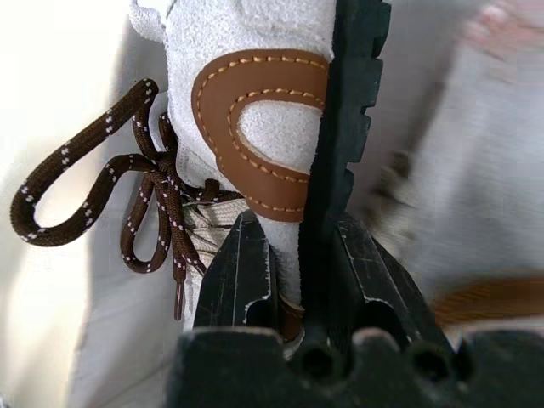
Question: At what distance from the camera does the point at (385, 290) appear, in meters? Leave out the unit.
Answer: 0.065

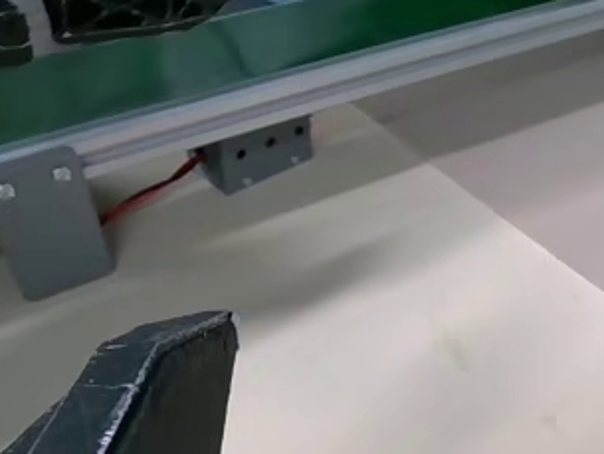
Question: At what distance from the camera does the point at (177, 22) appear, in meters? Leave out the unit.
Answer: 0.303

